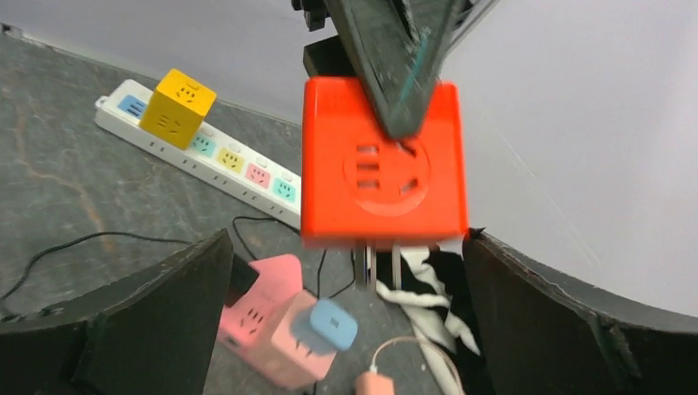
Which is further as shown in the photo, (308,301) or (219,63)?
(219,63)

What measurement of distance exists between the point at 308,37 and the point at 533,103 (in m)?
0.407

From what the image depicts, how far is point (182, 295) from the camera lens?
105mm

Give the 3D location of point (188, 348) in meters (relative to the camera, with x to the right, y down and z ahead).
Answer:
(-0.043, 0.040, 0.109)

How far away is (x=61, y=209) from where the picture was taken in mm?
383

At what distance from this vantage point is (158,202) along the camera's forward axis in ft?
1.500

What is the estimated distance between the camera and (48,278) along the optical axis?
339 mm

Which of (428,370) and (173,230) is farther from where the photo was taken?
(428,370)

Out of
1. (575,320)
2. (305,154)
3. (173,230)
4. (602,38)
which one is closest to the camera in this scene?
(575,320)

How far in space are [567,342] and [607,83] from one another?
0.671 metres

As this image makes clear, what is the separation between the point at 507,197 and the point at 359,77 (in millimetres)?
620

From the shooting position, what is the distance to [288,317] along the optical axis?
0.357 metres

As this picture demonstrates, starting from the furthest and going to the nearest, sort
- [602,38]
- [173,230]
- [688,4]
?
[602,38] > [688,4] > [173,230]

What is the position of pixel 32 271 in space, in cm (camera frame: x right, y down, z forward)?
(-26.2, 6.1, 33.5)

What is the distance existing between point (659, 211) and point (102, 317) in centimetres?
66.6

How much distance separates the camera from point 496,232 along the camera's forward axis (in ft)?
2.306

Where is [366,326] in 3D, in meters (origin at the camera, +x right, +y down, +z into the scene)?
(0.023, 0.173, 0.544)

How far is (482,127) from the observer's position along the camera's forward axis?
0.749 m

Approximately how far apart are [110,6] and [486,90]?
0.624 meters

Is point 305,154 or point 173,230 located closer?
point 305,154

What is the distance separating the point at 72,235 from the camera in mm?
374

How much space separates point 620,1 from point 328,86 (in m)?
0.679

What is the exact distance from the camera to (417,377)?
1.784 ft
